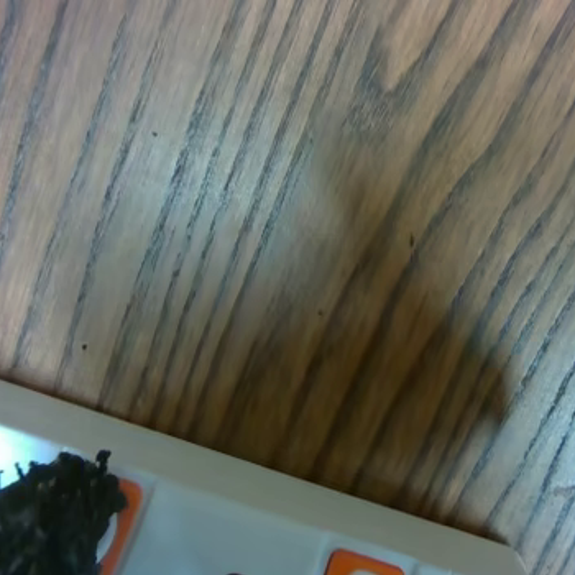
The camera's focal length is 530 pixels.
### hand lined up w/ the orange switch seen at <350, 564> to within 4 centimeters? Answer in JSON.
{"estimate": true}

